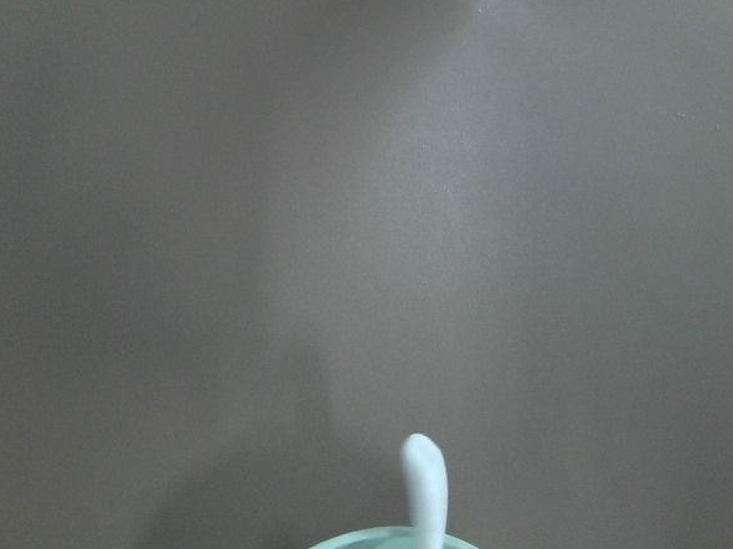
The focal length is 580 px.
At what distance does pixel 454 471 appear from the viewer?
0.268 metres

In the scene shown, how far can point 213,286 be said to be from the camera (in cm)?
26.7

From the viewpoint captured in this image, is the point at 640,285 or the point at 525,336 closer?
the point at 525,336

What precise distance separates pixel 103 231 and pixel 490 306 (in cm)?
19.0

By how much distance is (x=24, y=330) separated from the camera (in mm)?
243

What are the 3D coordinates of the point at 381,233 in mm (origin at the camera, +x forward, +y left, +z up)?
(296, -8, 21)

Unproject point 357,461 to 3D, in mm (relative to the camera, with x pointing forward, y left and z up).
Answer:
(259, 4, -84)

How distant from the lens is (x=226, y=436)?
25.0cm

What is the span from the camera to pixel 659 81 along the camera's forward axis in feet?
1.229

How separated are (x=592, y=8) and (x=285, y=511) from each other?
0.359 m

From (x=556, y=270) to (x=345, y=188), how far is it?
123 millimetres

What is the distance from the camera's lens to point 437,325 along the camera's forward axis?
28.8 centimetres

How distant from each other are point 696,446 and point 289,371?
0.713ft

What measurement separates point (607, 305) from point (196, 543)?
23.5 cm

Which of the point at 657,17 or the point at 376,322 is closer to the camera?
the point at 376,322

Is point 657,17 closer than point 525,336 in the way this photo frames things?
No

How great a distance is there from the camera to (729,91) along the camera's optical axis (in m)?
0.388

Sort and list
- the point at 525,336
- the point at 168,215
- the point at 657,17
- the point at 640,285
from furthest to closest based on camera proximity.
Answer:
1. the point at 657,17
2. the point at 640,285
3. the point at 525,336
4. the point at 168,215

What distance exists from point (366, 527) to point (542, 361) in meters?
0.120

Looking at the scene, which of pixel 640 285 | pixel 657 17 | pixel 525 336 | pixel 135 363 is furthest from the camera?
pixel 657 17

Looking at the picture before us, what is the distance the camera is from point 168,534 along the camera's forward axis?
233 millimetres

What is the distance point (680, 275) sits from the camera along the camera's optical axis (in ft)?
1.091

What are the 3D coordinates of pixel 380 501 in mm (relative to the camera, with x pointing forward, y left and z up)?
(256, -6, -101)
